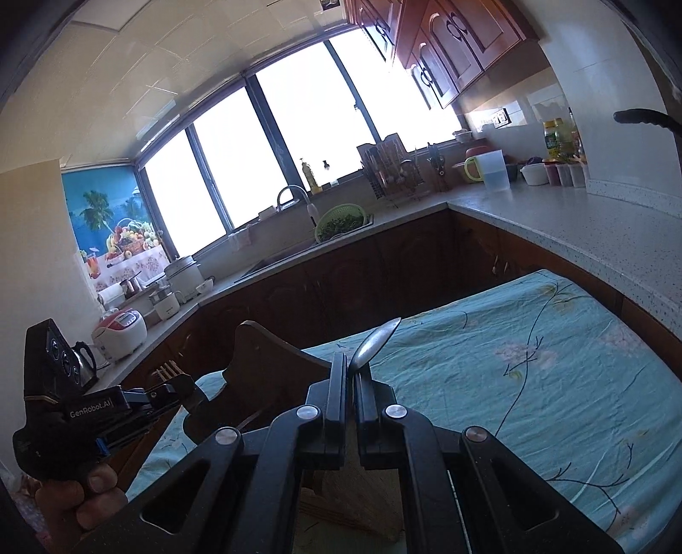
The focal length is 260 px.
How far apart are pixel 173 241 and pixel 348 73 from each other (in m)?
2.042

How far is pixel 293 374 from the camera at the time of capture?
6.16 inches

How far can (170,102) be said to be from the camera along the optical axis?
4.188 feet

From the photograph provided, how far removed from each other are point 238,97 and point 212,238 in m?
1.200

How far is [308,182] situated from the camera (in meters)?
1.576

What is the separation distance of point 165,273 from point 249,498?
1995mm

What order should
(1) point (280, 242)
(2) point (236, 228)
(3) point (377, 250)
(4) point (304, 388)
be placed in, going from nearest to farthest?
(4) point (304, 388) < (3) point (377, 250) < (1) point (280, 242) < (2) point (236, 228)

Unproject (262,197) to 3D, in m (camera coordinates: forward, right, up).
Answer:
(1.834, -0.636, 0.714)

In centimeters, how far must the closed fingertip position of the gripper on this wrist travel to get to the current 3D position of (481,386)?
19.9

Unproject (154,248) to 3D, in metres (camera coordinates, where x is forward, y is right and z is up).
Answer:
(1.835, -1.694, 0.382)

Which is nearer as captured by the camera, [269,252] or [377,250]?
[377,250]

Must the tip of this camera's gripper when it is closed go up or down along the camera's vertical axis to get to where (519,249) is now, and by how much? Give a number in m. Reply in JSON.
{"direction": "up", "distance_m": 0.138}

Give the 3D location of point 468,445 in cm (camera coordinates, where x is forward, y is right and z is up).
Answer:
(6.1, 3.6, -4.5)

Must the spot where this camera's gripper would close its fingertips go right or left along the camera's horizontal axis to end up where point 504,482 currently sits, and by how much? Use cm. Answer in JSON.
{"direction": "right", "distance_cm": 4.2}

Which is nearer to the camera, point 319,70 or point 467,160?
point 467,160

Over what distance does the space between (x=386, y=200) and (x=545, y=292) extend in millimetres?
1256

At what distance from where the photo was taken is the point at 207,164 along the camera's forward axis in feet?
5.720

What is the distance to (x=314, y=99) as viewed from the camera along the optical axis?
4.935ft

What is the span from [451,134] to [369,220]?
0.989 m

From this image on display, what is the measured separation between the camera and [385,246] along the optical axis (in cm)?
114.7

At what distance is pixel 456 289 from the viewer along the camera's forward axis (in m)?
1.187

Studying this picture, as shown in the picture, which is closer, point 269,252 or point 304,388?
point 304,388

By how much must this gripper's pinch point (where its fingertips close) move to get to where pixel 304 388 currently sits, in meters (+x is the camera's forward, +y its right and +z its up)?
(0.027, -0.028, -0.024)

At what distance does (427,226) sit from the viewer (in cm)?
109.0

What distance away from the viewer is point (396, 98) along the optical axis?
144.6 centimetres

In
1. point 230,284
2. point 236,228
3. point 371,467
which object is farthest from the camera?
point 236,228

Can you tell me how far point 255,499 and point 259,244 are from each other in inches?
72.97
